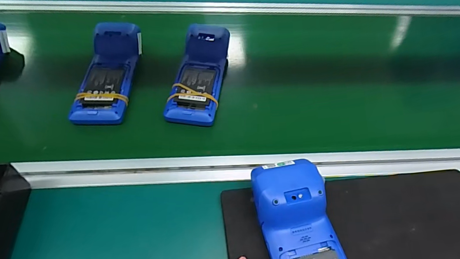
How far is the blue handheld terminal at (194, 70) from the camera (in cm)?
50.6
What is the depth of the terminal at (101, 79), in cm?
49.8
